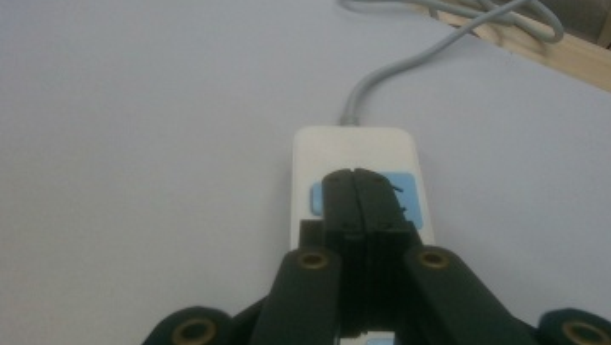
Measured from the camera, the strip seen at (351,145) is 8.2 inches away.
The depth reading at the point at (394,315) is 3.1 inches.
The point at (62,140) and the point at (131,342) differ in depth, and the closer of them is the point at (131,342).
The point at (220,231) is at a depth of 8.2 inches.
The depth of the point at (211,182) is 8.9 inches.
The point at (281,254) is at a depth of 8.0 inches.
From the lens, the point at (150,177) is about 8.9 inches away.
